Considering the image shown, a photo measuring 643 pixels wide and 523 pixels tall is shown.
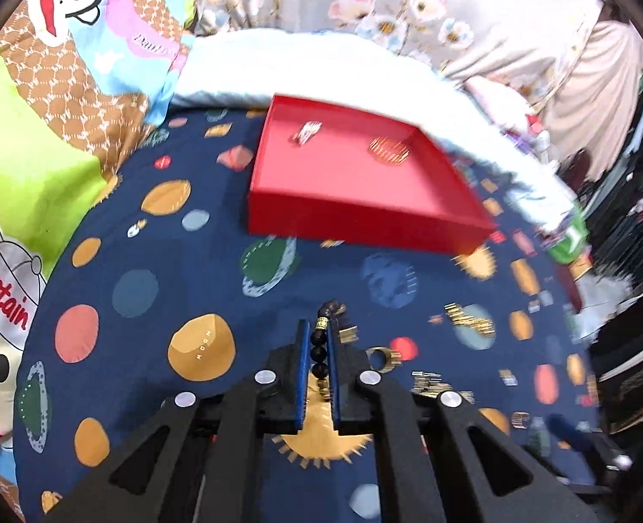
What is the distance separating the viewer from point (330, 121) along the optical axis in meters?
0.356

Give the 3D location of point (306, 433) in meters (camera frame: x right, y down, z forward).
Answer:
(-0.009, 0.107, 0.137)

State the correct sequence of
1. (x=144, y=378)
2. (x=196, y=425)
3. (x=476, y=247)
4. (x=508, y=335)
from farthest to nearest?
(x=476, y=247)
(x=508, y=335)
(x=144, y=378)
(x=196, y=425)

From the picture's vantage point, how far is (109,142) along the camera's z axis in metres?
0.211

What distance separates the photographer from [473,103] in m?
0.874

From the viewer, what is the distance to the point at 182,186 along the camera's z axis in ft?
0.764

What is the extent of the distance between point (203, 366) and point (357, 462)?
0.117 metres

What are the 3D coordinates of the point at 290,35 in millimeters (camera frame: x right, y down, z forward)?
(-122, -903, 750)

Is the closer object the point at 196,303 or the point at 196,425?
the point at 196,425

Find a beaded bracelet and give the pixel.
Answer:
(319, 352)

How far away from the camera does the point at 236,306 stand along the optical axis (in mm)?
176

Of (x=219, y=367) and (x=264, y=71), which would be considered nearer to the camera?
(x=219, y=367)

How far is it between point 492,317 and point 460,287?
5.1cm

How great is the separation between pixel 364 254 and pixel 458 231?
3.83 inches

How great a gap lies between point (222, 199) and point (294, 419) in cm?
21.9

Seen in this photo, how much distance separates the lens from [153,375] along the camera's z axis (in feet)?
0.429

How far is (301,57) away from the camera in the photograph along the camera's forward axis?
56.7 centimetres

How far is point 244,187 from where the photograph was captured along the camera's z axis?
0.818 feet
